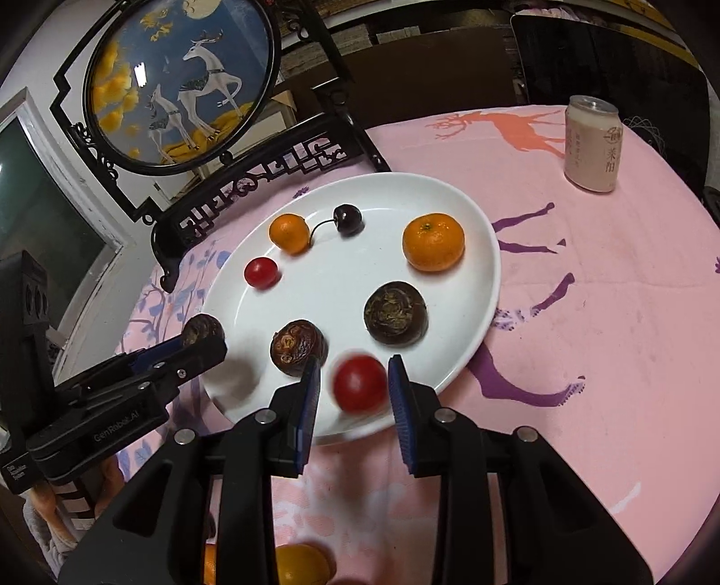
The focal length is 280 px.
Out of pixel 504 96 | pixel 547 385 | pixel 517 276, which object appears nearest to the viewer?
pixel 547 385

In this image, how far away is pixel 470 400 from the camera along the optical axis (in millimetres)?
144

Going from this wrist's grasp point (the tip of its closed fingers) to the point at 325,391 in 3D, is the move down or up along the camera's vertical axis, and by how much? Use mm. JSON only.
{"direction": "down", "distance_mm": 28}

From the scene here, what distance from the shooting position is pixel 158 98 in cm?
22.7

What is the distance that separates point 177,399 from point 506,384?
11.38 inches

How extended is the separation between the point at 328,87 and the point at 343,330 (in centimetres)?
30.5

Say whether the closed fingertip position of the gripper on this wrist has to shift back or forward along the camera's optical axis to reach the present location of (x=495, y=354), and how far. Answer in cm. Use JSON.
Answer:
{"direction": "forward", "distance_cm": 2.4}

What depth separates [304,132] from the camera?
0.327 m

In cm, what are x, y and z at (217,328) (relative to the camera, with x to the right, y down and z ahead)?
(-9.2, 2.3, 16.7)

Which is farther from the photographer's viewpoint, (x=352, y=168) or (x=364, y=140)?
(x=352, y=168)

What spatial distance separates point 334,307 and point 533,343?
0.148 metres

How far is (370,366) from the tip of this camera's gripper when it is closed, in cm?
1.2

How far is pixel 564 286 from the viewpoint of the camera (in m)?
0.154

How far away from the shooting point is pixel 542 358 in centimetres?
13.8

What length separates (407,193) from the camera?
0.245 meters

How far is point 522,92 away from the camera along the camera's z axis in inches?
24.81

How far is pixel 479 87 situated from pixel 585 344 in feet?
3.136

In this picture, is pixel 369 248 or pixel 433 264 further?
pixel 369 248

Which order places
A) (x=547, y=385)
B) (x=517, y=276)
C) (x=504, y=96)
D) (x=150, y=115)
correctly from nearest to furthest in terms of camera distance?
(x=547, y=385) < (x=517, y=276) < (x=150, y=115) < (x=504, y=96)

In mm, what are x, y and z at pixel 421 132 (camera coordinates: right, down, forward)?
(99, -247, 363)

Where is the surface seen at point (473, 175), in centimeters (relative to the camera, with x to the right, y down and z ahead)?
(12.6, -12.8, 26.0)

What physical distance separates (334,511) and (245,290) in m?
0.218

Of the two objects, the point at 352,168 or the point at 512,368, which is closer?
the point at 512,368

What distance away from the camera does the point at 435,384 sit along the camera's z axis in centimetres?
12.4

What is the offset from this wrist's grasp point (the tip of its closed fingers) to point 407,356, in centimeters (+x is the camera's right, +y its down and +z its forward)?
(3.1, 0.2, 3.8)

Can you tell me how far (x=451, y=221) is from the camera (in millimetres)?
178

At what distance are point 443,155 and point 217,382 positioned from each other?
0.346m
